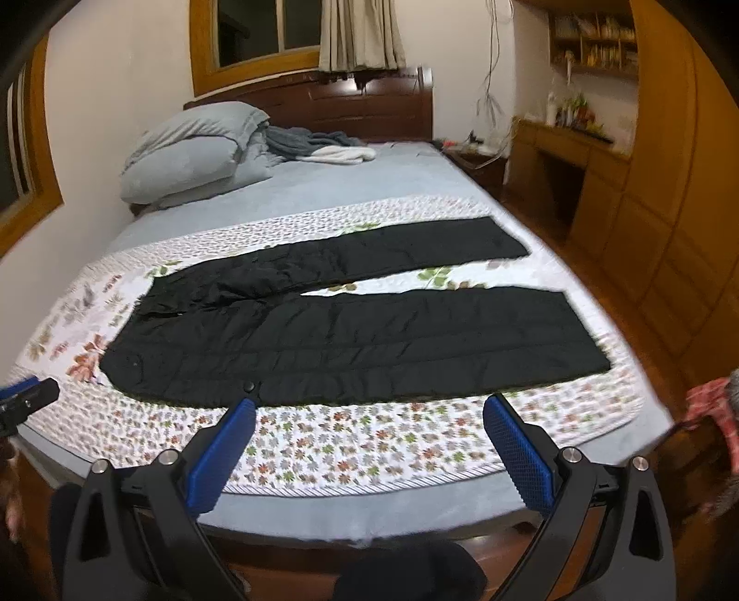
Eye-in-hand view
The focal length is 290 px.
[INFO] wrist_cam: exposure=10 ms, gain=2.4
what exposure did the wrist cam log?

The wrist cam logged an exposure of 10 ms.

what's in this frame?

A pair of black pants is laid out flat in a bedroom, with a gripper's blue-padded fingers in the foreground.

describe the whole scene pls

It's a bedroom with a large bed that has a dark wooden headboard, pale blue-grey bedding and a floral-patterned cover across it. Black pants are spread out on the cover, with pillows and some folded fabric near the headboard. Wooden cabinets and a desk line the right side, and gripper fingers with blue pads show at the bottom edge.

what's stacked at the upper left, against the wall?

Grey pillows

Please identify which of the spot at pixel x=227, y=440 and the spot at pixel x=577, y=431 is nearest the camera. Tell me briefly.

Should be the spot at pixel x=227, y=440.

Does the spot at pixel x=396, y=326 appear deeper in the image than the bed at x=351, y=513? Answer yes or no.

yes

